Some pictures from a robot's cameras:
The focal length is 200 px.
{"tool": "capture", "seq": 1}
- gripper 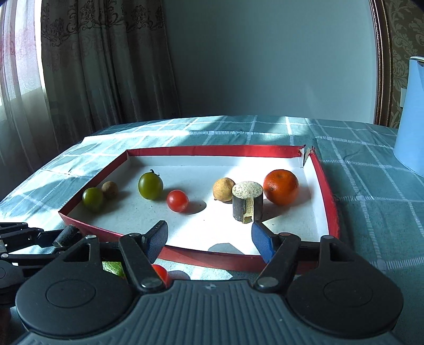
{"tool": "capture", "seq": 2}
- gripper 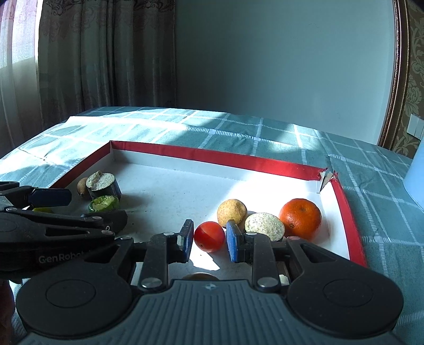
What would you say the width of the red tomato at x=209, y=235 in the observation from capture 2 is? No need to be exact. That'd be about 1 inch.
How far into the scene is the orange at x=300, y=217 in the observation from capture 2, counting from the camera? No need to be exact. 6 inches or so.
